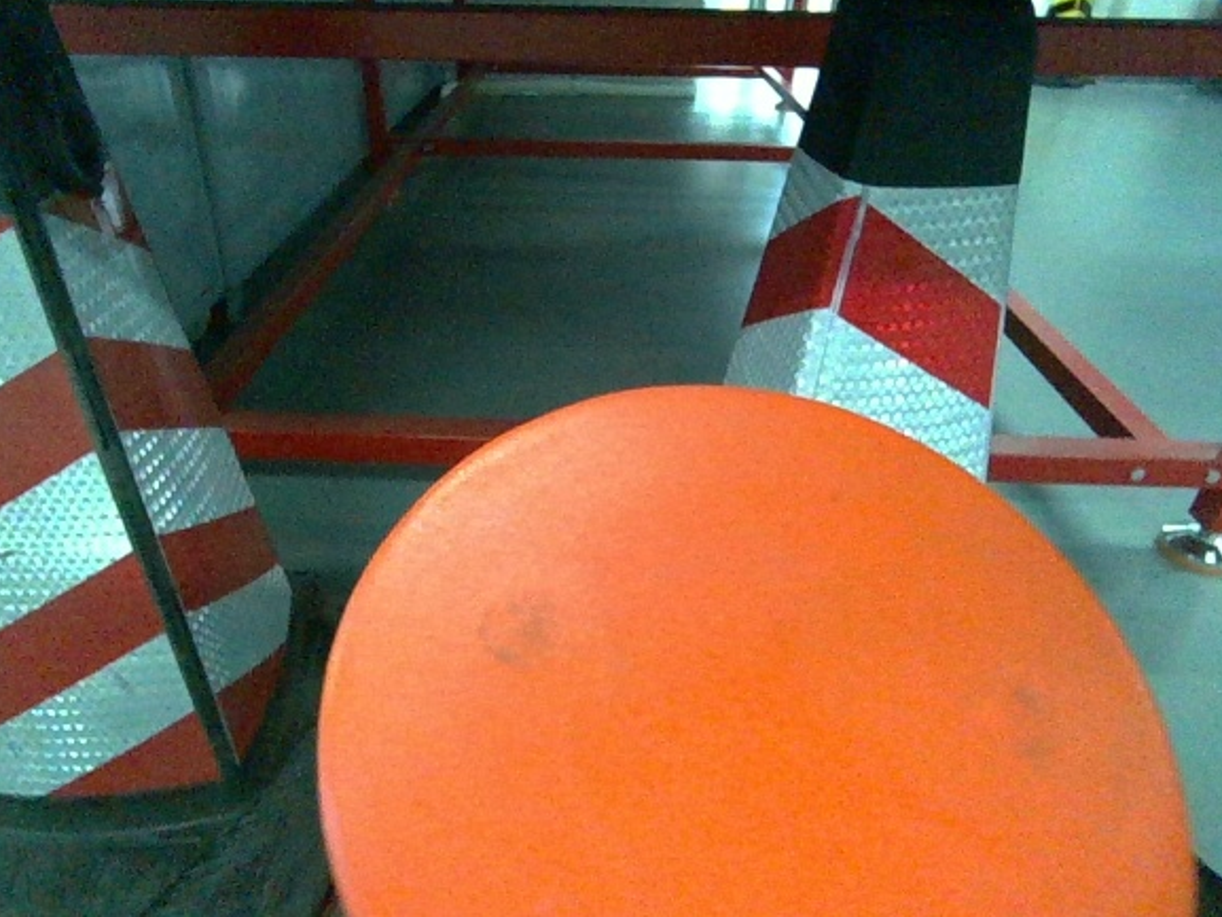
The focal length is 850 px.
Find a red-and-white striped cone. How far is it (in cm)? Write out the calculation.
Pixel: (875, 314)
Endpoints: (805, 128), (1015, 193)
Size in pixels = sqrt((1015 - 805)^2 + (193 - 128)^2) = 220 px
Actual size: about 12.7 cm
Distance from the camera = focal length * actual size / size in pixels = 850 * 12.7 / 220 = 49.1 cm
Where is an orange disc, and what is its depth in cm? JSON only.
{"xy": [706, 651], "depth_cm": 8.3}
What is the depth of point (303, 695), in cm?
71.6
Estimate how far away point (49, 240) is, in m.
0.45
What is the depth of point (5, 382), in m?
0.46
